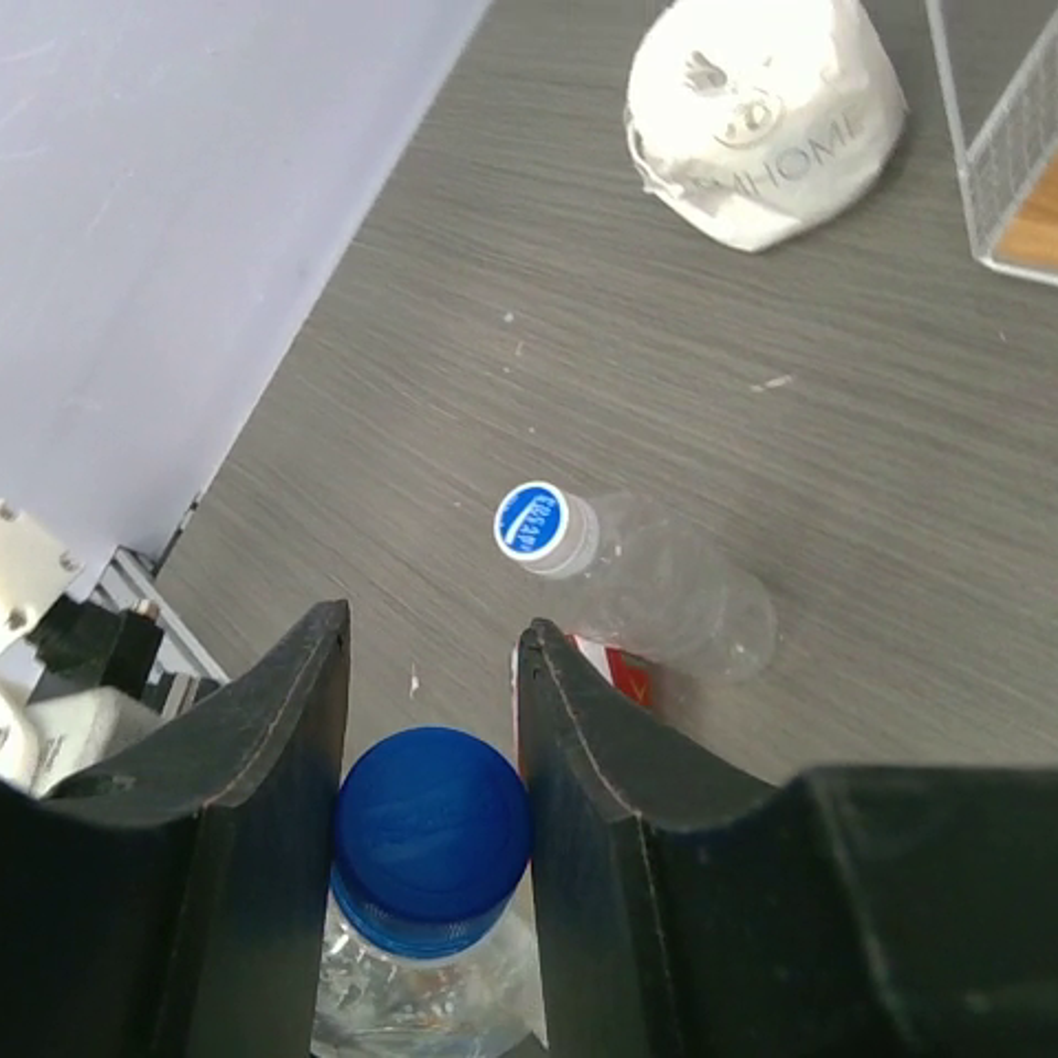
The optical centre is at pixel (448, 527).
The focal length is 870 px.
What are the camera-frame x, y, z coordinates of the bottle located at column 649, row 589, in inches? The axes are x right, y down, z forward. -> (3.0, 0.9, 13.0)
